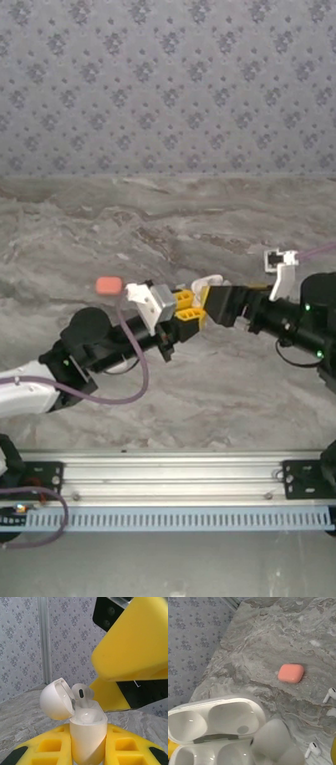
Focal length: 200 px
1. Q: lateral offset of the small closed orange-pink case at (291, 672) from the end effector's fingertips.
Right: 13.4 cm
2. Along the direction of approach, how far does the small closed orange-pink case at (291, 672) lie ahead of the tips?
33.1 cm
